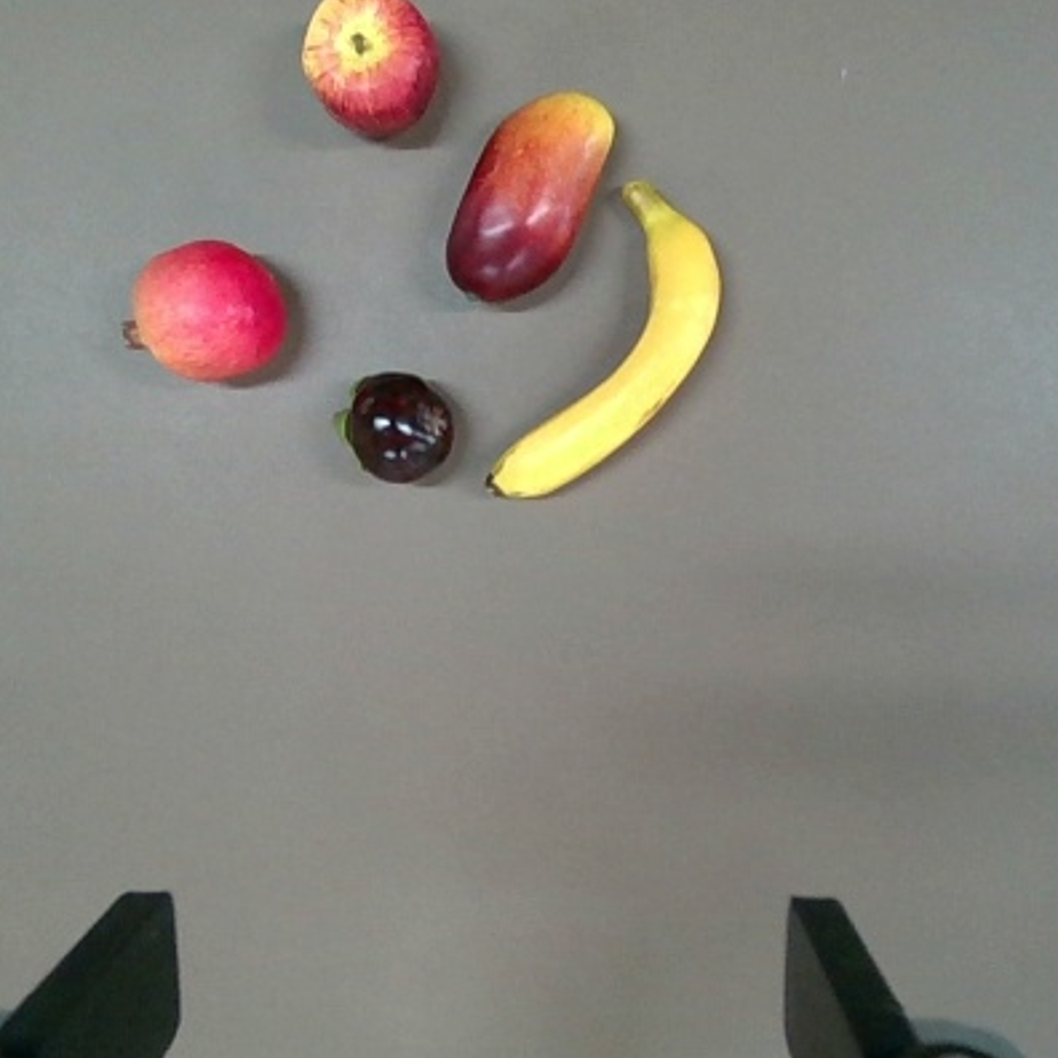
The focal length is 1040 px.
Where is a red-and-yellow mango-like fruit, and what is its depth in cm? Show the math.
Pixel: (527, 199)
Endpoints: (486, 299), (570, 91)
Apparent span = sqrt((570 - 486)**2 + (299 - 91)**2) = 224 px
True span ~ 11.8 cm
Depth = focal length * true span / apparent span = 1040 * 11.8 / 224 = 54.8 cm
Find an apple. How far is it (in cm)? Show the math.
Pixel: (372, 60)
Endpoints: (317, 96), (426, 23)
Apparent span = sqrt((426 - 317)**2 + (96 - 23)**2) = 131 px
True span ~ 6.7 cm
Depth = focal length * true span / apparent span = 1040 * 6.7 / 131 = 53.2 cm
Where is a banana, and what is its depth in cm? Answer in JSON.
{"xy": [565, 447], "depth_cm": 57.2}
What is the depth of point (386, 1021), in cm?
65.6
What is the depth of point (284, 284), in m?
0.604
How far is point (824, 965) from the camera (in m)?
0.128
